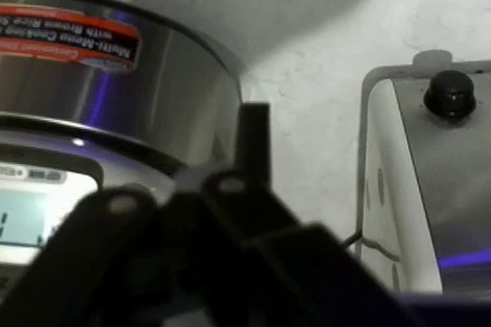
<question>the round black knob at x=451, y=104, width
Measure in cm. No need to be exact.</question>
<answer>3 cm</answer>
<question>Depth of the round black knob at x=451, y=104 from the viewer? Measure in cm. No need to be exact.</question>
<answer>40 cm</answer>
